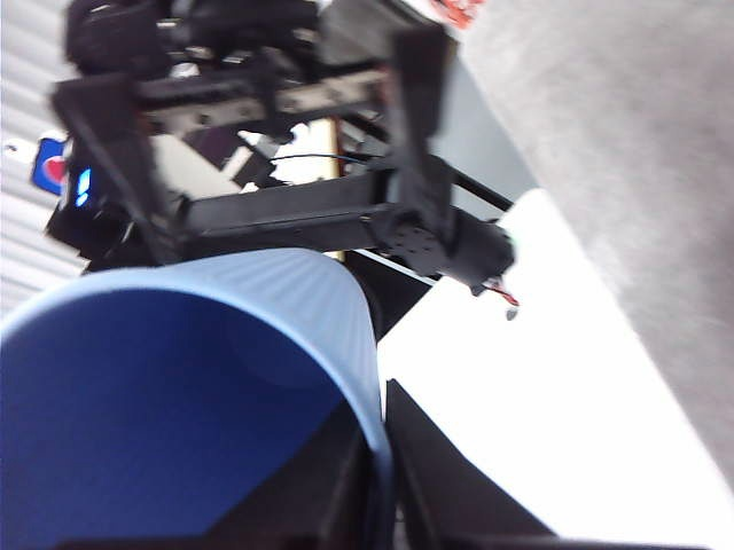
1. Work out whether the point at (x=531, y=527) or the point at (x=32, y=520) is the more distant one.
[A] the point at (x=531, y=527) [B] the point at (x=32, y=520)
[B] the point at (x=32, y=520)
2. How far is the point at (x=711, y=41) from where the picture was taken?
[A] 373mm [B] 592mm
[A] 373mm
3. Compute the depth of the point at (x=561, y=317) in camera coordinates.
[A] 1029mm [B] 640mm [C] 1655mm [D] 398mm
[D] 398mm
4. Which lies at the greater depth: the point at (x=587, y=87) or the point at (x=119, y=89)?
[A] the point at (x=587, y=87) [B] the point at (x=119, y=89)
[A] the point at (x=587, y=87)
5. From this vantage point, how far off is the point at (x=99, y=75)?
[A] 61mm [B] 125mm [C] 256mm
[C] 256mm
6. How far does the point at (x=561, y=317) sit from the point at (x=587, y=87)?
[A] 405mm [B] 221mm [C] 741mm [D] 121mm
[B] 221mm
